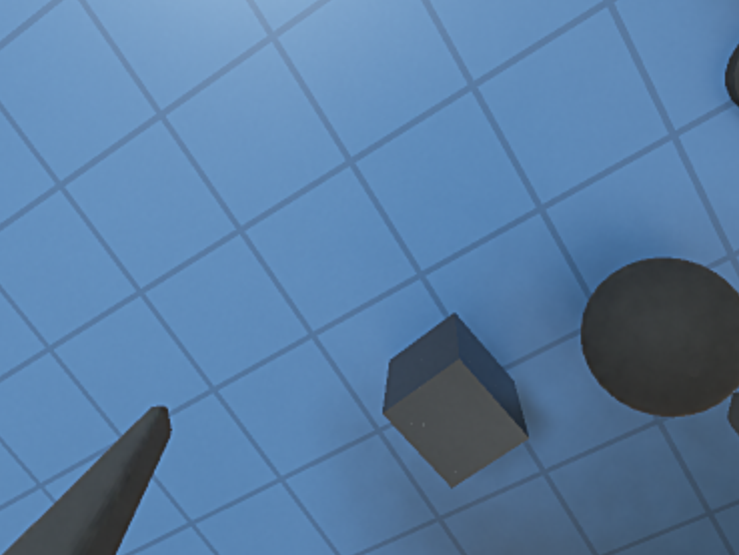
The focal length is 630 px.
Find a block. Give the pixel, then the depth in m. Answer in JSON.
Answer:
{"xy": [453, 401], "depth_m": 0.158}

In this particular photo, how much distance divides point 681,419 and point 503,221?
82 millimetres

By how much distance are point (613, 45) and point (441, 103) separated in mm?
45

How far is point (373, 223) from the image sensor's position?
17.6 centimetres

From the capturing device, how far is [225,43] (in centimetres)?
16.4

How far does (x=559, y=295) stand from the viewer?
0.178 metres

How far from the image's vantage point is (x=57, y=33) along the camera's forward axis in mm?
167

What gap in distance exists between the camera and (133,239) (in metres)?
0.184

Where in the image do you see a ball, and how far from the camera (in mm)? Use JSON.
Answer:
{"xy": [667, 337], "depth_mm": 140}

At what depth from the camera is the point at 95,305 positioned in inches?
7.58

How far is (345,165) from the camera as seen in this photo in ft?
0.563

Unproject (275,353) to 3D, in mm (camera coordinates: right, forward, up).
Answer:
(-29, 192, -23)

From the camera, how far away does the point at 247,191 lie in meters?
0.176

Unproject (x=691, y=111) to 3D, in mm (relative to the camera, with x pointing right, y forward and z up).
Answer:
(82, 159, 43)
